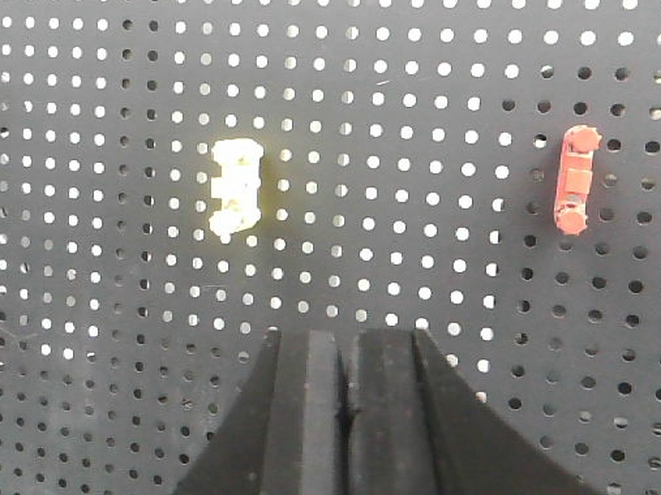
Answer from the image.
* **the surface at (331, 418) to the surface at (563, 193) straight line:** 0.224 m
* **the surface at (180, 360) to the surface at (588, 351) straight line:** 0.217 m
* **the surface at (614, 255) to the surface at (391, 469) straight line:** 0.245 m
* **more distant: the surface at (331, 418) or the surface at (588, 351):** The surface at (588, 351)
